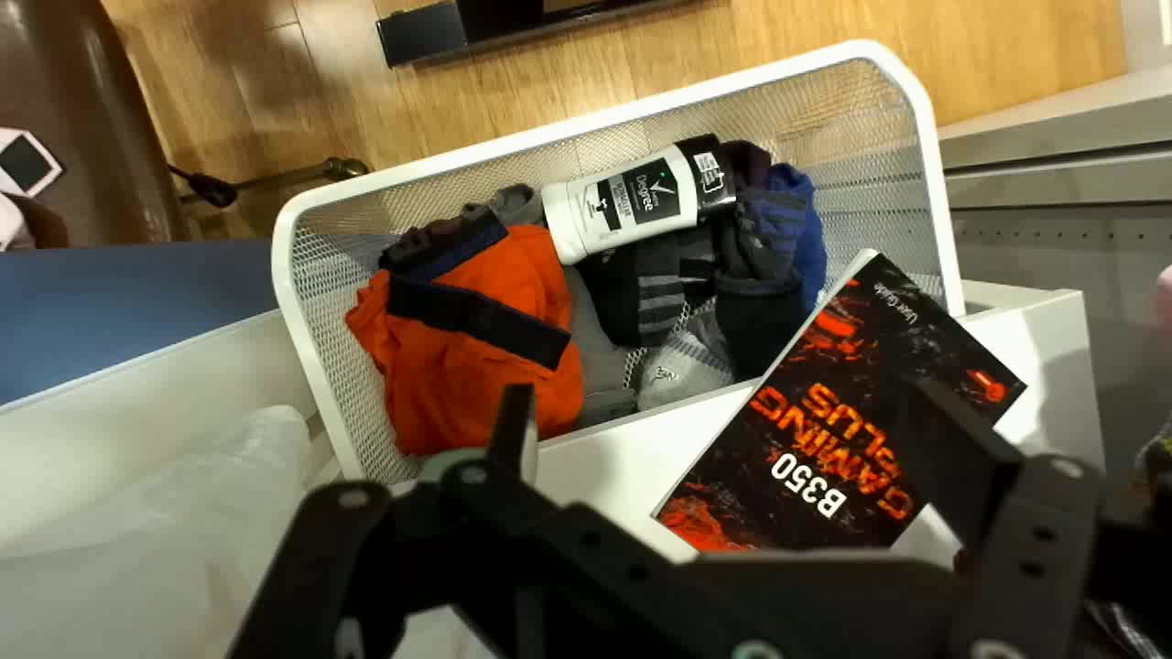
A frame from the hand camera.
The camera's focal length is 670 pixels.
What's your best estimate of how long the white deodorant bottle at (648, 198) is (mm)? Just the number.

145

depth of the book at (795, 483)
Answer in mm. Just the number.

418

Not the length, the width: how wide is the white deodorant bottle at (648, 198) (mm)? Just the number.

60

